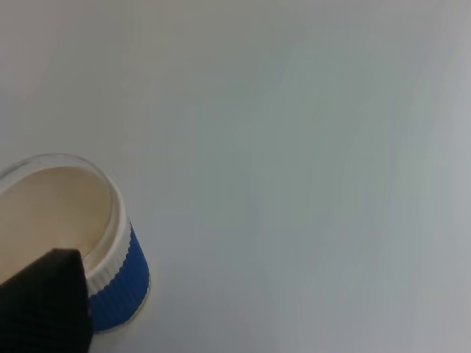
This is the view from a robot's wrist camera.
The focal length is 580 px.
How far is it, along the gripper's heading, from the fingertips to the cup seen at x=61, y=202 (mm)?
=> 166 mm
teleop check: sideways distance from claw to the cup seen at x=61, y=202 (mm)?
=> 128 mm left
